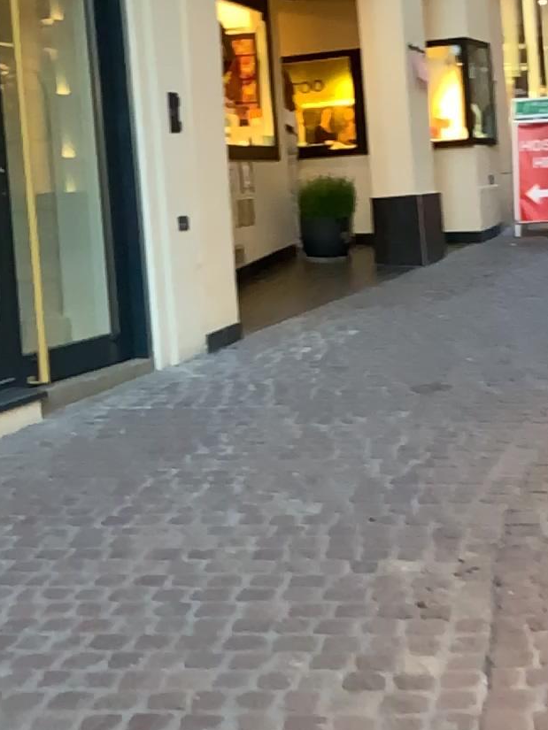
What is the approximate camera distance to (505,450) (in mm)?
4835

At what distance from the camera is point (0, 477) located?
16.5 feet

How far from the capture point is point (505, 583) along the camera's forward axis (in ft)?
11.9

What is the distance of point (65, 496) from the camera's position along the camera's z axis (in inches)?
186

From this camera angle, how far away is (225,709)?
3.11 metres

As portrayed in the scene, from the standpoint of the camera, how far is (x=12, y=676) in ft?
11.0

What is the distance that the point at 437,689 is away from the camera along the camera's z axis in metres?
3.10

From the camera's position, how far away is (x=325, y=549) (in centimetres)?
402
